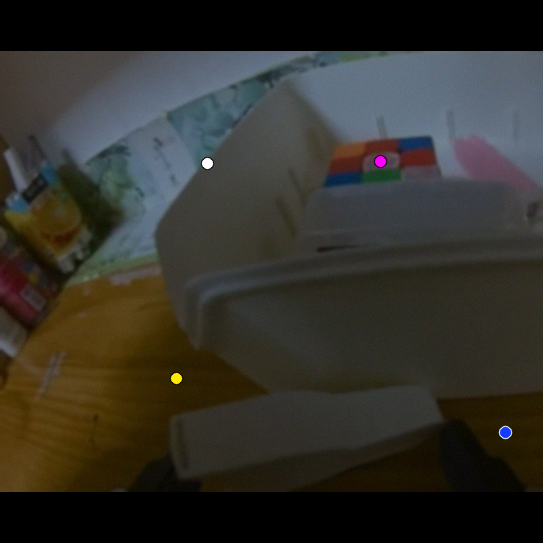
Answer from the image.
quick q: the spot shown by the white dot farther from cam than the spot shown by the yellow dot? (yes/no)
no
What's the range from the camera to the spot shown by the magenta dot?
6 inches
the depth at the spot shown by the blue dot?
4 inches
